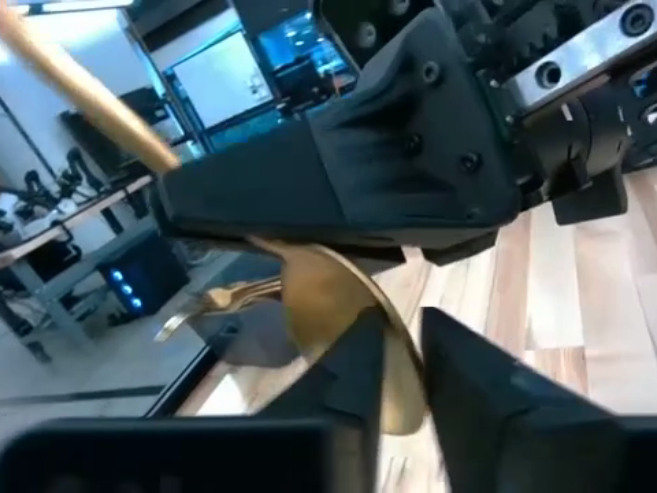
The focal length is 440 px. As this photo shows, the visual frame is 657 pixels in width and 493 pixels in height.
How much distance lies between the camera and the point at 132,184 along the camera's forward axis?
363.7cm

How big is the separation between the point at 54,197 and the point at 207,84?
1954mm

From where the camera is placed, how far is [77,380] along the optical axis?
9.305 feet

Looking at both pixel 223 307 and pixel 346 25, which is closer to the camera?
pixel 346 25

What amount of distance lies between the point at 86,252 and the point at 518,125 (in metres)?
3.70

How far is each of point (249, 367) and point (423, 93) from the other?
43.3 centimetres

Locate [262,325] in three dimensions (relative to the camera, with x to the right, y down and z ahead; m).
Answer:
(-0.065, 0.079, 0.449)

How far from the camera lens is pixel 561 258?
42.1 cm

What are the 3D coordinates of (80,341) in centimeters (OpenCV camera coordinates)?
(-170.0, 65.5, 315.6)

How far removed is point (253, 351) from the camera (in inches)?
18.68

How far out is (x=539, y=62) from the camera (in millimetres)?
107

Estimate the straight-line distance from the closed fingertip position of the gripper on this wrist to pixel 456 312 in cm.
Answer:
33.4

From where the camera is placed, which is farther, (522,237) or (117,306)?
(117,306)

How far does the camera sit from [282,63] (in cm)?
421.1

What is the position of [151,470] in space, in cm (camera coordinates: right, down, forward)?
(-1.4, 1.8, 3.7)

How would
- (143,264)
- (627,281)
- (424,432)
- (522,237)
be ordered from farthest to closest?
(143,264)
(522,237)
(627,281)
(424,432)

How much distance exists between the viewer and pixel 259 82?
4.40 m

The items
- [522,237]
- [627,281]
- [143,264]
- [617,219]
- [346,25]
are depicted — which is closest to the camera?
[346,25]

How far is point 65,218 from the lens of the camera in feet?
10.34

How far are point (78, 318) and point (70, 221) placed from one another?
0.70 meters

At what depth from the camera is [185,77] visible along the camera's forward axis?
4.70 metres

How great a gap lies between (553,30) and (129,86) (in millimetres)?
5374

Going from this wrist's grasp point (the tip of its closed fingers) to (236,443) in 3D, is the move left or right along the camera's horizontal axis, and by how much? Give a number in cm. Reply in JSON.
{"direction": "left", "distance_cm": 2.6}

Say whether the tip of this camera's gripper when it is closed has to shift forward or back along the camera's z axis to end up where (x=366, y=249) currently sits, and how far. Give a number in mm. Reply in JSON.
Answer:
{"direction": "forward", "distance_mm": 24}

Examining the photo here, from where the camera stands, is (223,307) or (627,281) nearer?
(627,281)

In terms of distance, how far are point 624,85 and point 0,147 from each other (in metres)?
4.87

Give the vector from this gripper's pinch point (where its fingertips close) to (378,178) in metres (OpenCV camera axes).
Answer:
(-0.006, -0.037, 0.002)
